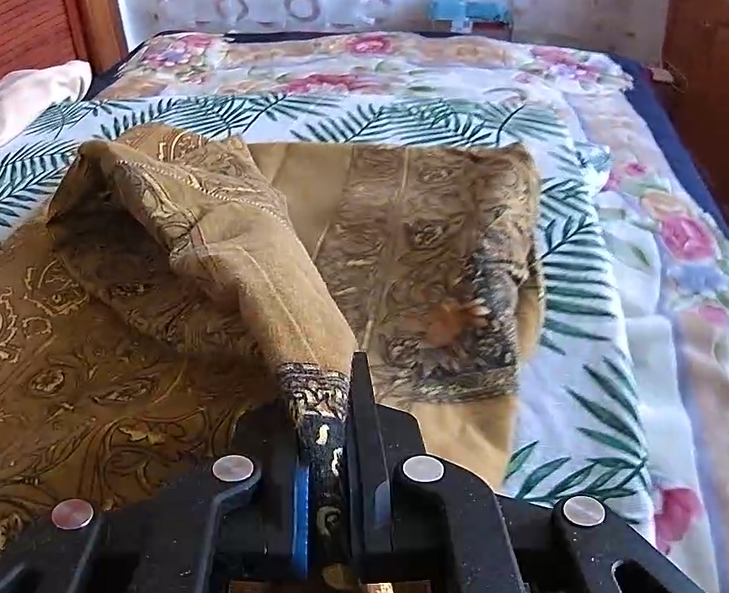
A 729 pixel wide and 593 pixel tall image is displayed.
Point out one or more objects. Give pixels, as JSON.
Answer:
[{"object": "cloth", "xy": [194, 253]}]

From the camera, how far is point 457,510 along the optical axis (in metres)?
0.071

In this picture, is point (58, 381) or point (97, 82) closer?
point (58, 381)

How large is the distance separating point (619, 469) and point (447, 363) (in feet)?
0.275

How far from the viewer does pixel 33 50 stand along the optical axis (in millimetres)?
1013

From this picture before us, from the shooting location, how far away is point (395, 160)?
1.035ft

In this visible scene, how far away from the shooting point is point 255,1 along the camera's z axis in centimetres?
188.5

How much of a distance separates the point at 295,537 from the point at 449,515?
0.022 m

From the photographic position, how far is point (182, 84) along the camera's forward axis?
1192 mm

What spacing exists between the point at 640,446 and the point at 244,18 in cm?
224.3

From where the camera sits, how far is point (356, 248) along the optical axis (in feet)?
0.821

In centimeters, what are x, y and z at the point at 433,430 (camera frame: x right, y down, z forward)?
(2.5, 4.8, 18.3)

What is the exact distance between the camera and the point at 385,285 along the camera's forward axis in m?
0.230

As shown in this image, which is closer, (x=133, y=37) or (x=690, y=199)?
(x=690, y=199)

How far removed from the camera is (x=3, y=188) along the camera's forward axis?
36.0 centimetres

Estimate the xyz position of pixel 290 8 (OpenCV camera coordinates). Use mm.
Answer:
(-296, -1190, 1894)

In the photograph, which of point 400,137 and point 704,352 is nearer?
point 400,137

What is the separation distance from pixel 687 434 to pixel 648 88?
1047 millimetres
